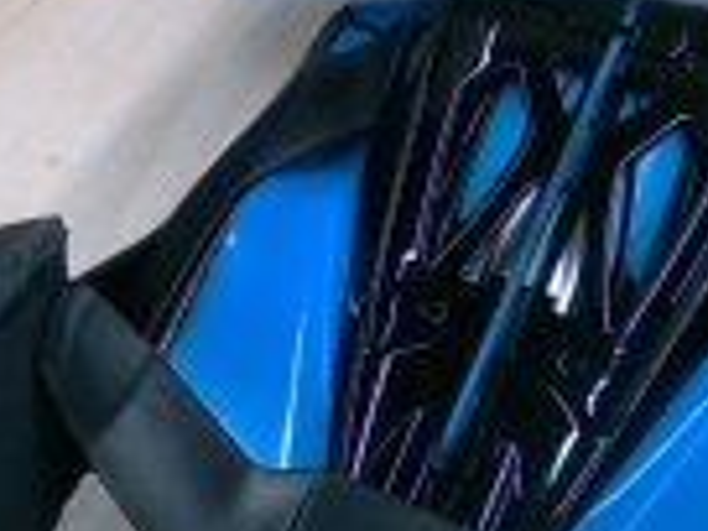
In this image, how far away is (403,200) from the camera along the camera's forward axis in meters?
0.090

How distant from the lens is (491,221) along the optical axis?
0.088m

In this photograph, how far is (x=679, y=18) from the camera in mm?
92

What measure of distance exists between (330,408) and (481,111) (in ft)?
0.091

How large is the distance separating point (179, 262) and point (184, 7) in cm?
7.8

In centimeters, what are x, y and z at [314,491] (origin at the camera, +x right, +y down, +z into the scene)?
(-0.2, 1.4, 7.4)

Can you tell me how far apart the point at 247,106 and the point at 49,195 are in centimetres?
2.7

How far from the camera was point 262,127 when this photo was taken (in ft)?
0.312

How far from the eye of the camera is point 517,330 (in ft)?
0.273

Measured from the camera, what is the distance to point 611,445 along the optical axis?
0.078m

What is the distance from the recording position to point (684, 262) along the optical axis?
0.085 meters

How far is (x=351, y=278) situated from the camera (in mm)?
87

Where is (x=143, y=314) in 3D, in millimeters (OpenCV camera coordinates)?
(-16, 4, 87)

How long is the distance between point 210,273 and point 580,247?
2.8 centimetres

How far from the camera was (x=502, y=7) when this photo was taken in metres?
0.095

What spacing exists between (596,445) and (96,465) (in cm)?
3.4

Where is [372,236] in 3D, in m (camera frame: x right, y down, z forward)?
(0.001, -0.002, 0.089)

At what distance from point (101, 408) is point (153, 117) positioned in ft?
0.240
